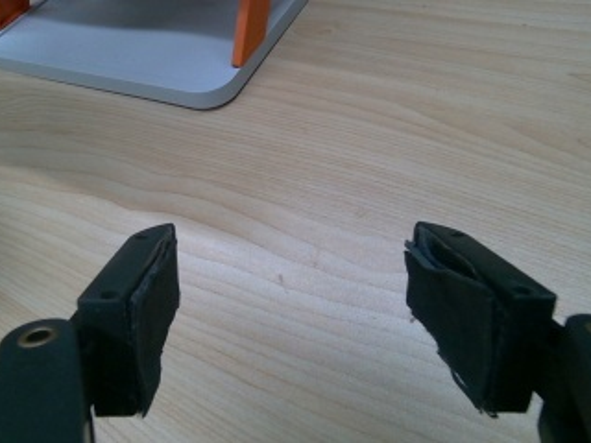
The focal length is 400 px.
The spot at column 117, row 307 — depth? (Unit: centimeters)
6
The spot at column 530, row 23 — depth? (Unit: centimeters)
29
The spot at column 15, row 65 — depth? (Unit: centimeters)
30
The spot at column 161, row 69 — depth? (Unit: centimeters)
27
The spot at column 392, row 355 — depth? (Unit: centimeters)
16
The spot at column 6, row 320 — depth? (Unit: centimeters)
18
